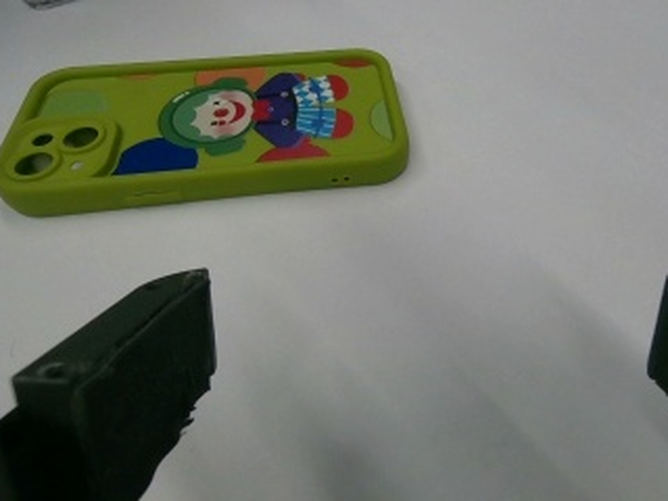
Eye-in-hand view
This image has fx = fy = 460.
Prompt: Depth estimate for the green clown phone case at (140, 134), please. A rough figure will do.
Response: 18 cm

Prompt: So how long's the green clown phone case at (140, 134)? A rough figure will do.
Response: 15 cm

